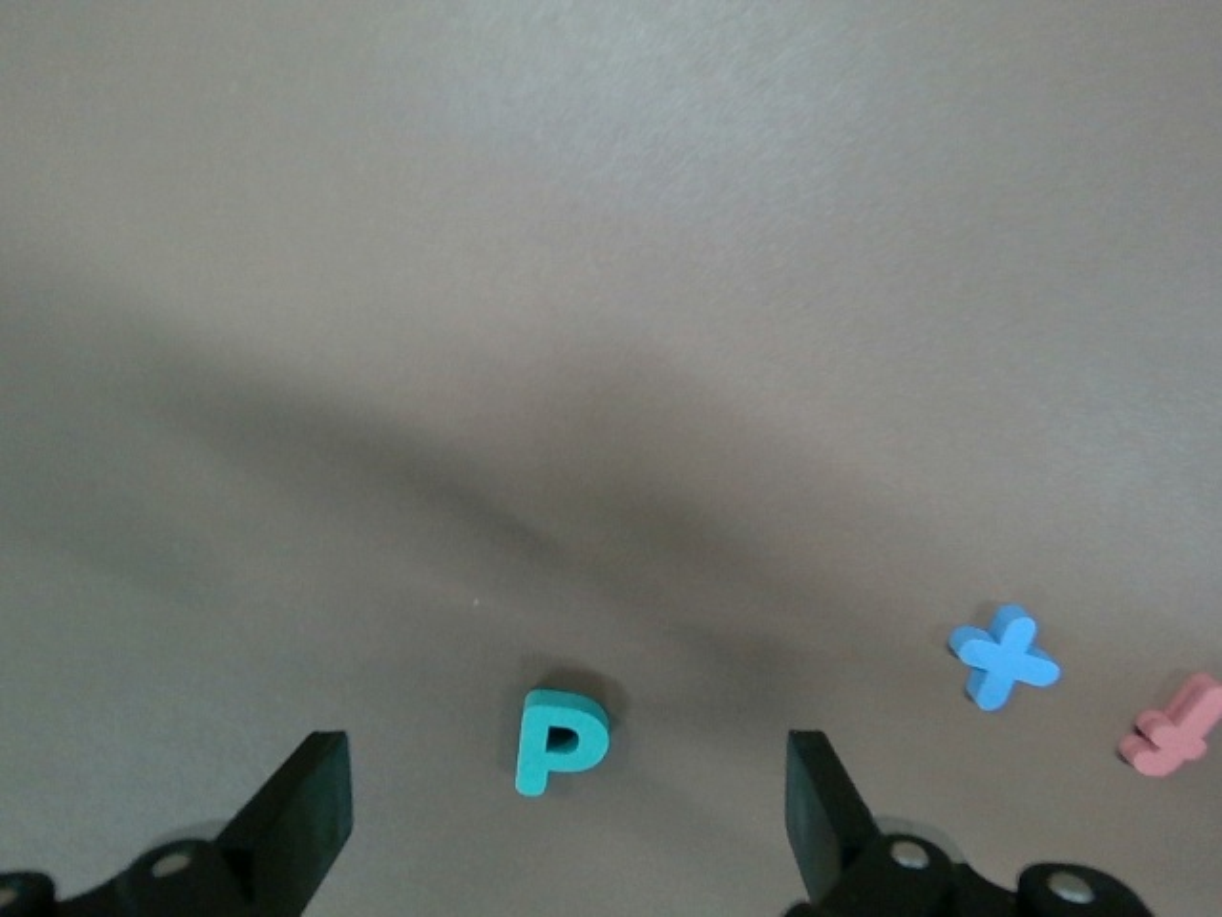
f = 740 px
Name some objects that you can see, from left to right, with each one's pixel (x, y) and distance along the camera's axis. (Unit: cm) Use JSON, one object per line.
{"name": "teal letter P", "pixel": [560, 730], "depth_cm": 21.5}
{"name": "blue plus sign", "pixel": [1005, 656], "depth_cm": 20.3}
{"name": "pink plastic piece", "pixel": [1163, 740], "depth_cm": 21.1}

